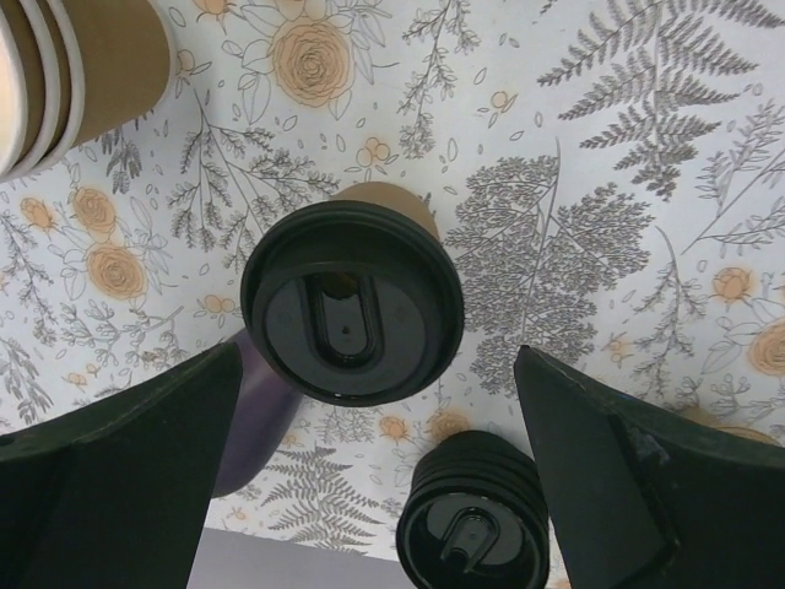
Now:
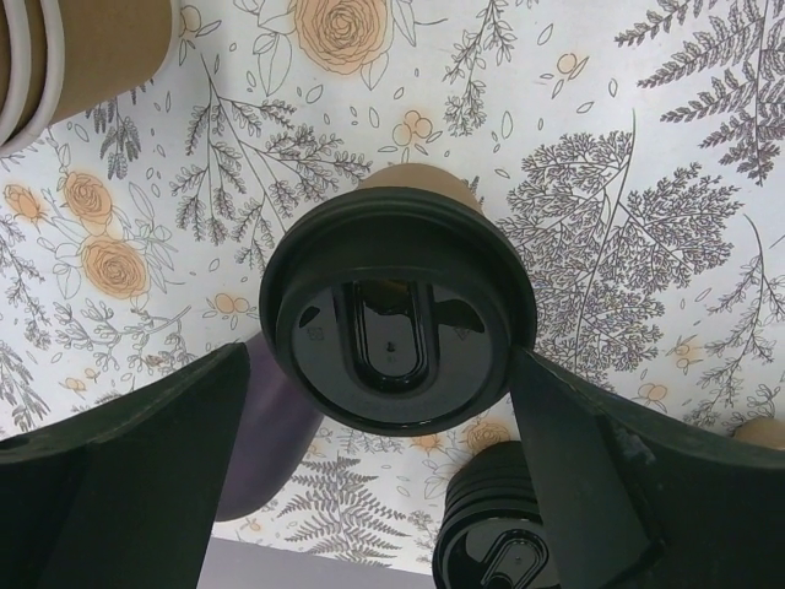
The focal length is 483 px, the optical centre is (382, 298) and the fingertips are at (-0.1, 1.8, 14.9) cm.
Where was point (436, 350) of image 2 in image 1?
[381, 333]
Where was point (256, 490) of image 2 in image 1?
[239, 467]
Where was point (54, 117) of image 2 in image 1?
[74, 143]
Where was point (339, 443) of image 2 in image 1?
[316, 433]
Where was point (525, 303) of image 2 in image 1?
[454, 297]
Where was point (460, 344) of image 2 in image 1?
[399, 327]
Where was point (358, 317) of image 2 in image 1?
[319, 305]
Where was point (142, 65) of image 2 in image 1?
[145, 99]
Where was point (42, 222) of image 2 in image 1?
[53, 231]
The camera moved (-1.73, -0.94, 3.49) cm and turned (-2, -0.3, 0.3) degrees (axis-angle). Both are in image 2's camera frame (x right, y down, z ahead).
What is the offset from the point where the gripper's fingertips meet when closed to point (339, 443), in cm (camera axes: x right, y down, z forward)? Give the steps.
Match in image 1: (316, 433)
Lens distortion: small
With the camera's turn undone = (316, 433) rotated by (2, 0.3, -0.3) degrees = (320, 415)
Parallax in y = 415 − 443 = -28 px
Pixels from centre = 415 − 298 = 117 px
Depth = (focal length × move down − pixels from centre × move ahead) ÷ parallax = (483 × (-0.94) − 117 × 3.49) ÷ (-28) = (-454.02 − 408.33) ÷ (-28) = -862.35 ÷ (-28) = 30.8 cm
Right of the camera = (x − centre x) × depth ÷ focal length = (339 − 382) × 30.8 ÷ 483 = -2.7 cm
Down from the camera = (y − centre y) × depth ÷ focal length = (443 − 298) × 30.8 ÷ 483 = 9.2 cm
Offset = (right, down, depth) − fingertips = (-2.7, 9.2, 30.8) − (-0.1, 1.8, 14.9) = (-2.6, 7.4, 15.9) cm
Would the fingertips close on that exact spot? no
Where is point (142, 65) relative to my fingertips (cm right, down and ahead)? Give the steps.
Match in image 1: (145, 99)
Lens distortion: small
With the camera's turn undone = (145, 99) rotated by (2, 0.3, -0.3) degrees = (143, 81)
Parallax in y = 81 − 65 = 16 px
Pixels from centre = 81 − 298 = -217 px
Depth = (focal length × move down − pixels from centre × move ahead) ÷ parallax = (483 × (-0.94) − (-217) × 3.49) ÷ 16 = (-454.02 − (-757.33)) ÷ 16 = 303.31 ÷ 16 = 19.0 cm
Right of the camera ≈ -9.6 cm
Down from the camera ≈ -9.3 cm
Offset = (right, down, depth) − fingertips = (-9.6, -9.3, 19.0) − (-0.1, 1.8, 14.9) = (-9.5, -11.1, 4.1) cm
Would the fingertips close on that exact spot? no
